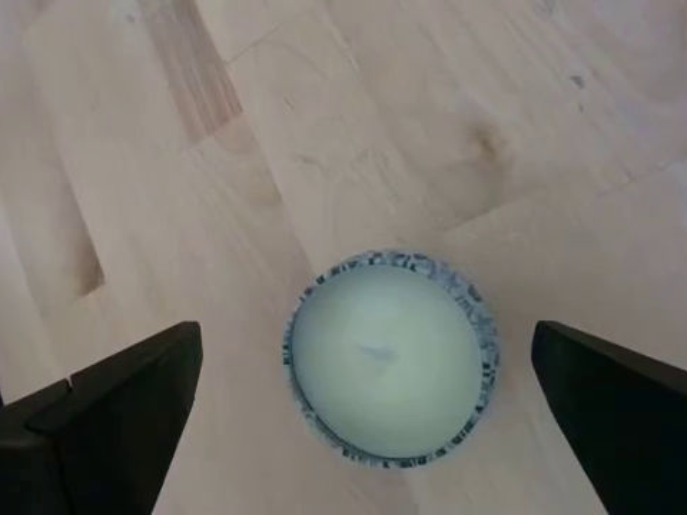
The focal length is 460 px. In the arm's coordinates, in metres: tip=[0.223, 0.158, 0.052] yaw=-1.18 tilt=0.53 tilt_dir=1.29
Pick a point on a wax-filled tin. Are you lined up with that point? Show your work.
Wax-filled tin: pixel (392, 355)
Spot straight below the gripper: (393, 324)
Gap right in the image ≈ 0.000 m
Gap up in the image ≈ -0.009 m
Image right, in the arm's axes = (cos(yaw), sin(yaw)) = (cos(-1.18), sin(-1.18)) = (0.381, -0.925)
Image up, in the arm's axes = (-sin(yaw), cos(yaw)) = (0.925, 0.381)
Move = gap right × image right + gap up × image up = 0.000 × (0.381, -0.925) + (-0.009) × (0.925, 0.381) = (-0.008, -0.003) m
Goal = tip + move = (0.223, 0.158) + (-0.008, -0.003) = (0.215, 0.155) m
Distance to move = √((-0.008)² + (-0.003)²) = 0.009 m
Lined up (within 0.02 m)? 0.009 < 0.02, so yes
